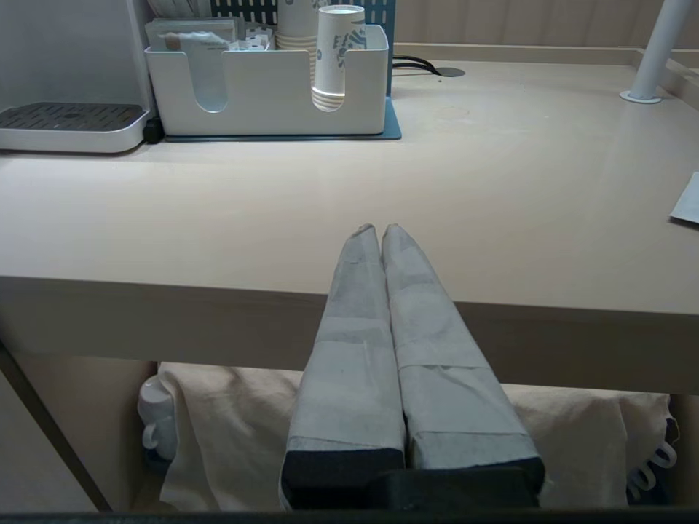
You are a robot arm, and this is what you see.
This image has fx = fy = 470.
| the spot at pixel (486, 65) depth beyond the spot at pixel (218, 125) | 11 in |
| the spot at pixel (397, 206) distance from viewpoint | 18 in |
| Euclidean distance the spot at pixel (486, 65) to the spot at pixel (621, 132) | 13 in |
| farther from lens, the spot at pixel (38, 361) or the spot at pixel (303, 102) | the spot at pixel (303, 102) |
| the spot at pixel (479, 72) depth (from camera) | 32 in |
